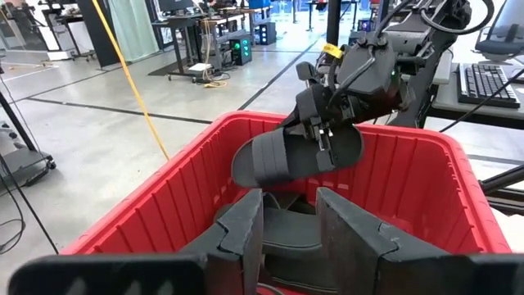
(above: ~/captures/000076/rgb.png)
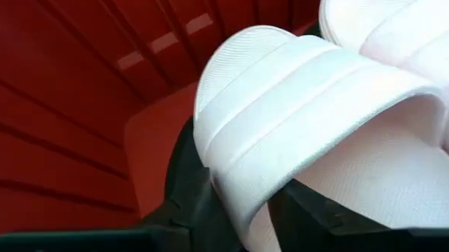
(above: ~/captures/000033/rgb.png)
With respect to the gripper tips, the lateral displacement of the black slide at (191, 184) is 0.018 meters left.
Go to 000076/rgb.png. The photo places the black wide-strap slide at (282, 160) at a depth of 0.440 meters.
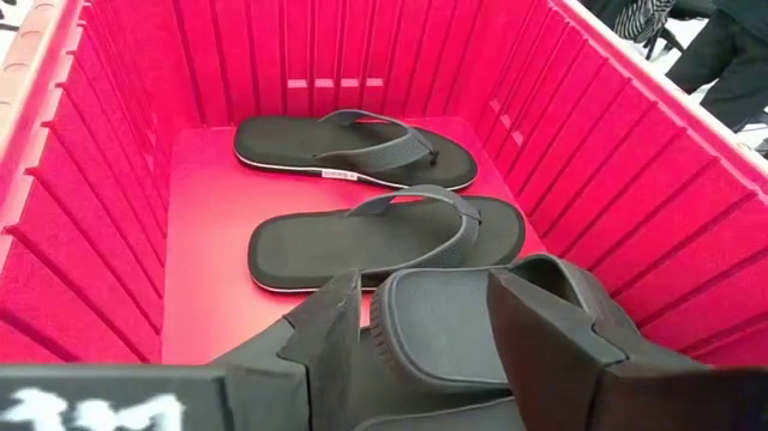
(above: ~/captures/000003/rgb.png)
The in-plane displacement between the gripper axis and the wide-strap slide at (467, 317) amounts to 0.043 meters right and 0.095 meters down.
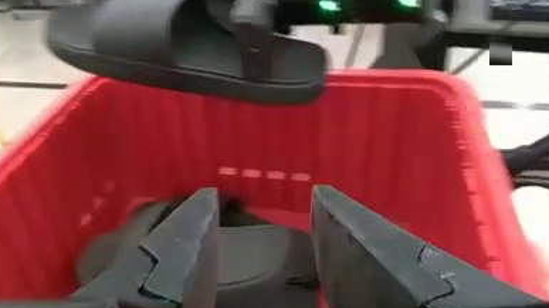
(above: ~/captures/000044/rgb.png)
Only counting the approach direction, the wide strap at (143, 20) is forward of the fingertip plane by 0.260 meters.
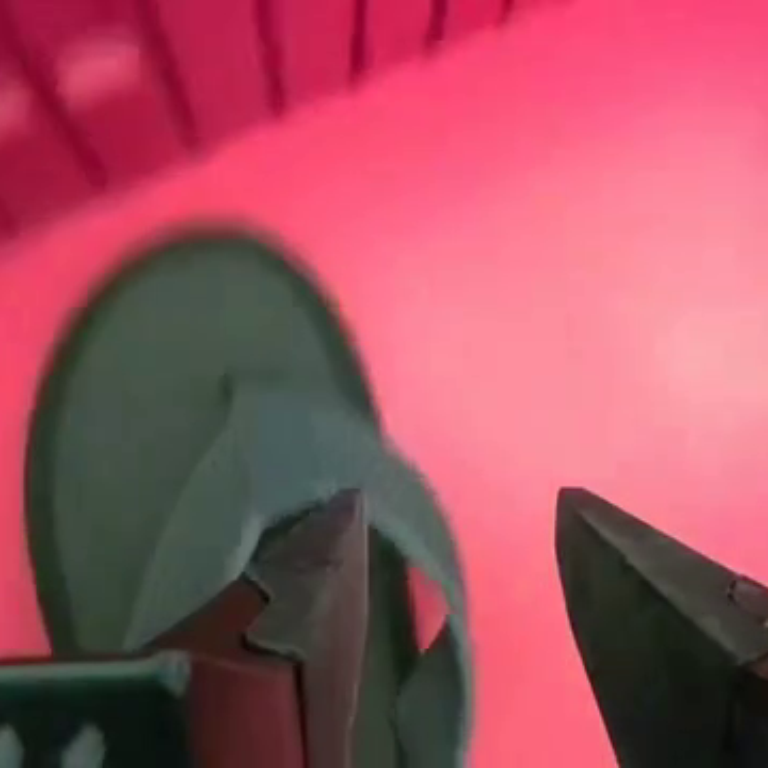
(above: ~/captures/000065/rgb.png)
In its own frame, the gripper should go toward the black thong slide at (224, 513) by 0.054 meters left and 0.032 meters down.
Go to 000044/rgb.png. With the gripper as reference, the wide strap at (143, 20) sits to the left.
